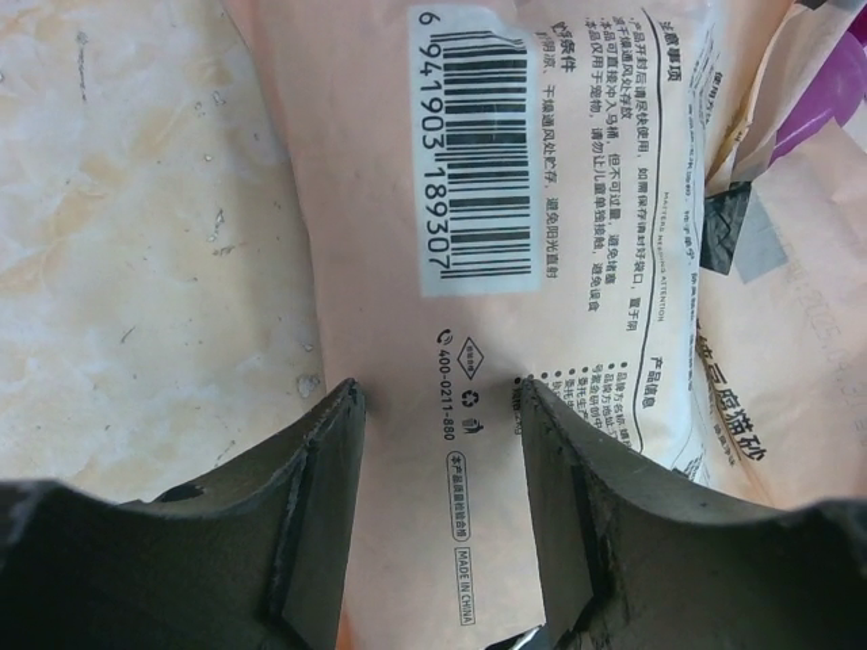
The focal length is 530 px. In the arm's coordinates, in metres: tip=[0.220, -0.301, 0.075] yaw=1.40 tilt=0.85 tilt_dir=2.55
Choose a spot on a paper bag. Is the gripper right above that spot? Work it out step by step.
Paper bag: at (352, 203)
Going straight down, the gripper lands at: (443, 393)
Error right in the picture ≈ -0.023 m
Error up in the picture ≈ 0.052 m
Picture right, in the arm's axes = (cos(yaw), sin(yaw)) = (cos(1.40), sin(1.40)) = (0.170, 0.985)
Picture up, in the arm's axes = (-sin(yaw), cos(yaw)) = (-0.985, 0.170)
Move = error right × picture right + error up × picture up = -0.023 × (0.170, 0.985) + 0.052 × (-0.985, 0.170) = (-0.055, -0.014) m
Target = tip + move = (0.220, -0.301) + (-0.055, -0.014) = (0.165, -0.315) m
Distance to move = √((-0.055)² + (-0.014)²) = 0.057 m
Lined up (within 0.02 m)? 0.057 ≥ 0.02, so no
